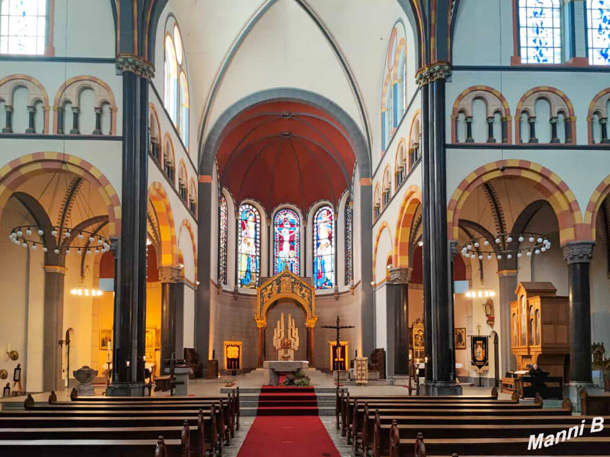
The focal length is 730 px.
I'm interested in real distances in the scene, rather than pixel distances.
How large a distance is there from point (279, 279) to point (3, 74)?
2176 centimetres

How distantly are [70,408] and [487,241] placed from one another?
66.0 ft

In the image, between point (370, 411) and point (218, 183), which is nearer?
point (370, 411)

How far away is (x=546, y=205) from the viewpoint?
82.4ft

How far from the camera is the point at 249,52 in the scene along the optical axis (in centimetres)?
3192

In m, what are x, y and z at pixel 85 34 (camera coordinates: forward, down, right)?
(21.06, -5.58, -6.30)

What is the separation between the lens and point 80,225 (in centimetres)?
2655

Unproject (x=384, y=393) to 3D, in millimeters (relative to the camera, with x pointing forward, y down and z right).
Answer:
(22359, 5052, 2428)

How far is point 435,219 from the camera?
67.1ft

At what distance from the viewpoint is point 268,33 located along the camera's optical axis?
31.4m

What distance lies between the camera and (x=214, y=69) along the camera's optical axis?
31.4 m

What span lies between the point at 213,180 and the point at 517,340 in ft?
58.5

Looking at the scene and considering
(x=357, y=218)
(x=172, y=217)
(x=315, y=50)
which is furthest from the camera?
(x=357, y=218)

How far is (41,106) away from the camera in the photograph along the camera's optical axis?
818 inches

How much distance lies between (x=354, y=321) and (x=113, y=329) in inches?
854

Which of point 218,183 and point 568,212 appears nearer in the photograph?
point 568,212

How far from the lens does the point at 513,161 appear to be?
20859 mm

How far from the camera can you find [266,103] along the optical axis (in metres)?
34.2

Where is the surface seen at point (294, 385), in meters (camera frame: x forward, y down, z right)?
(24.50, 5.25, -0.36)

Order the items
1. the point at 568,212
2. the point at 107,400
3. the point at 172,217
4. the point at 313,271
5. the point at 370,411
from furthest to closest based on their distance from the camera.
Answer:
the point at 313,271 → the point at 172,217 → the point at 568,212 → the point at 107,400 → the point at 370,411

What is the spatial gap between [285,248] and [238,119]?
12.4 metres

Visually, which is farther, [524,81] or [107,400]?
[524,81]

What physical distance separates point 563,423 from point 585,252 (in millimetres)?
10419
